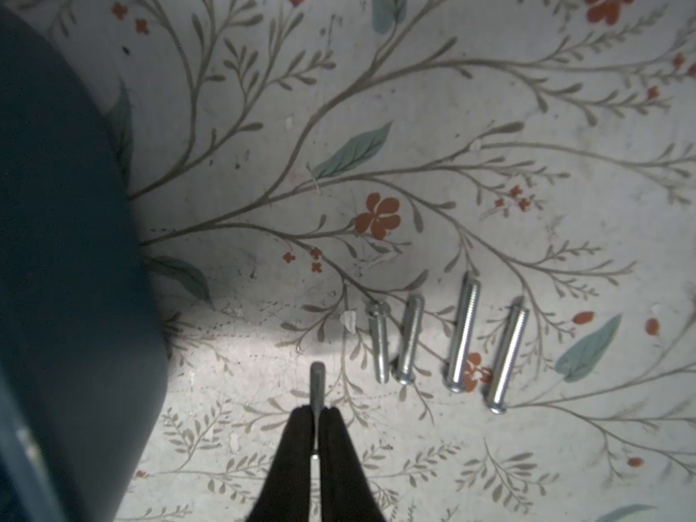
<question>I want to know how far the surface at 394,298 is from the surface at 365,61.
(A) 11.0 centimeters (B) 7.7 centimeters</question>
<answer>B</answer>
<question>If I drew a straight line from the surface at 458,371 to the surface at 563,47, how long would it be?
(A) 7.0 centimeters (B) 11.1 centimeters (C) 17.5 centimeters</question>
<answer>B</answer>
<question>What distance separates the surface at 394,298 from the camera?
(A) 43.0 centimeters (B) 11.7 centimeters (C) 22.4 centimeters</question>
<answer>B</answer>
<question>For this photo, is the surface at 430,264 or the surface at 187,73 closer to the camera?
(A) the surface at 187,73 (B) the surface at 430,264</question>
<answer>A</answer>
<question>distance from camera to the surface at 563,47?
(A) 9.9 centimeters (B) 20.9 centimeters</question>
<answer>A</answer>
<question>How much distance lies between the surface at 531,252 and the surface at 187,73, point to point?
(A) 7.3 centimeters (B) 13.4 centimeters (C) 24.7 centimeters (D) 45.5 centimeters</question>
<answer>B</answer>
<question>Find the distance between the surface at 365,61 and the camera.
(A) 5.5 centimeters (B) 3.3 centimeters (C) 15.3 centimeters (D) 9.2 centimeters</question>
<answer>D</answer>
